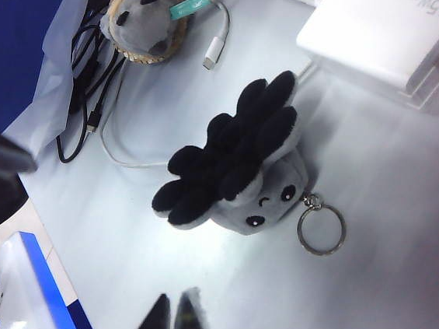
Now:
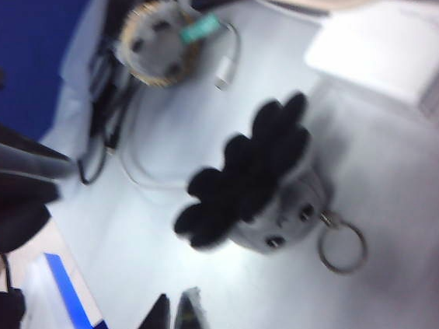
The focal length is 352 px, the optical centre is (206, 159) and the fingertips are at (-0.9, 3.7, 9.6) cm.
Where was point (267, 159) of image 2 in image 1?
[250, 137]
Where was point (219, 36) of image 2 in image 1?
[209, 16]
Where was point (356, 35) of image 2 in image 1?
[349, 16]
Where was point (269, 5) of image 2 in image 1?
out of view
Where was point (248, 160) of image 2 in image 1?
[231, 138]
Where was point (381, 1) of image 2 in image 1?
out of view
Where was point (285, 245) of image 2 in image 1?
[266, 225]
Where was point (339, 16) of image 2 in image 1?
out of view
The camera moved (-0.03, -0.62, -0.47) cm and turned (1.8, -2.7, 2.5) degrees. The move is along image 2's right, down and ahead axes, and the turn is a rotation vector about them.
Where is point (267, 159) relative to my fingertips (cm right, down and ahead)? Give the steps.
Match in image 1: (250, 137)
Lens distortion: small
Corrected for the turn = (250, 137) rotated by (-1.8, 2.7, -2.5) degrees = (266, 146)
Shift in y = 146 - 159 = -13 px
Pixels from centre = 146 - 159 = -13 px
Depth = (focal length · move down - pixels from centre · move ahead) / shift = (352 · (-0.62) - (-13) · (-0.47)) / (-13) = (-218.24 - 6.11) / (-13) = -224.35 / (-13) = 17.3 cm
Right of the camera = (x - centre x) · depth / focal length = (267 - 206) · 17.3 / 352 = 3.0 cm
Down from the camera = (y - centre y) · depth / focal length = (159 - 159) · 17.3 / 352 = 0.0 cm
Offset = (right, down, depth) - fingertips = (3.0, 0.0, 17.3) - (-0.9, 3.7, 9.6) = (3.9, -3.7, 7.7) cm
Between the fingers? no
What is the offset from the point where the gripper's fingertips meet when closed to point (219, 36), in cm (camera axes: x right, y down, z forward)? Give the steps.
Match in image 1: (209, 16)
Lens distortion: small
Corrected for the turn = (209, 16) rotated by (-1.8, 2.7, -2.5) degrees = (220, 28)
Shift in y = 28 - 36 = -8 px, too small to triangulate
Depth ≈ 31.6 cm
Right of the camera = (x - centre x) · depth / focal length = (219 - 206) · 31.6 / 352 = 1.2 cm
Down from the camera = (y - centre y) · depth / focal length = (36 - 159) · 31.6 / 352 = -11.0 cm
Offset = (right, down, depth) - fingertips = (1.2, -11.0, 31.6) - (-0.9, 3.7, 9.6) = (2.1, -14.7, 22.0) cm
Between the fingers? no
